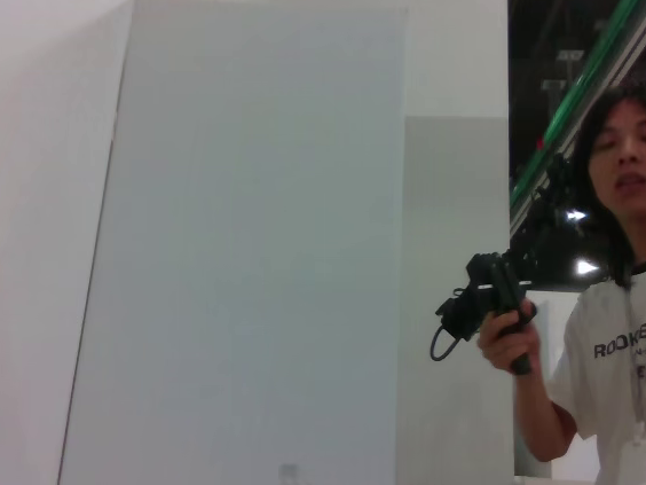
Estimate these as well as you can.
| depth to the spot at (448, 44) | 2.368 meters |
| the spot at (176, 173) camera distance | 0.921 meters |
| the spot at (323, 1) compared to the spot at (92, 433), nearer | the spot at (92, 433) |
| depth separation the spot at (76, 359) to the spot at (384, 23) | 0.171 meters |
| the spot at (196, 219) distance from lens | 0.900 meters |
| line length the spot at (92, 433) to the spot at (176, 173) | 0.342 meters |
